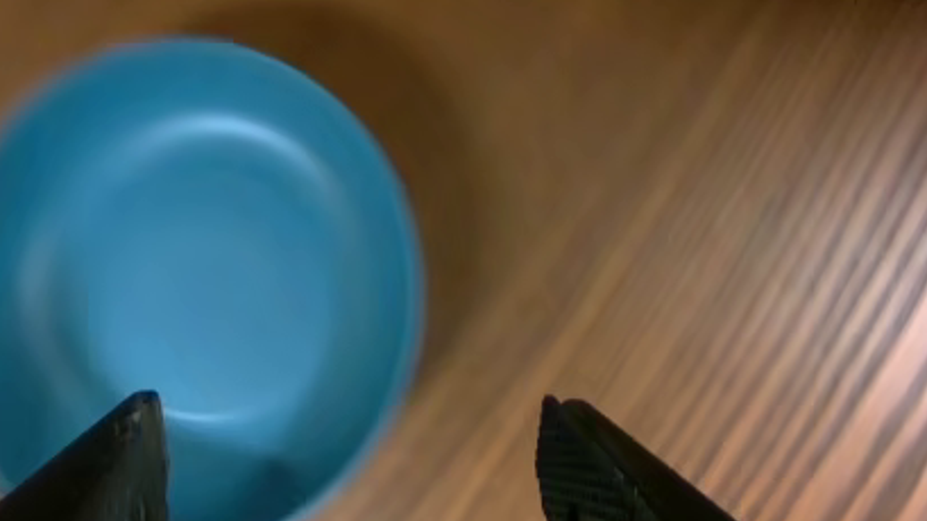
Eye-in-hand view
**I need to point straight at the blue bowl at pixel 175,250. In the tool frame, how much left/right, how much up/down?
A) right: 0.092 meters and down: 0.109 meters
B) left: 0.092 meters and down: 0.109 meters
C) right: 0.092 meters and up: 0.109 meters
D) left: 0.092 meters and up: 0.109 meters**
B

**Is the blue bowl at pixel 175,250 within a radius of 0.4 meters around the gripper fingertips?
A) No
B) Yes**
B

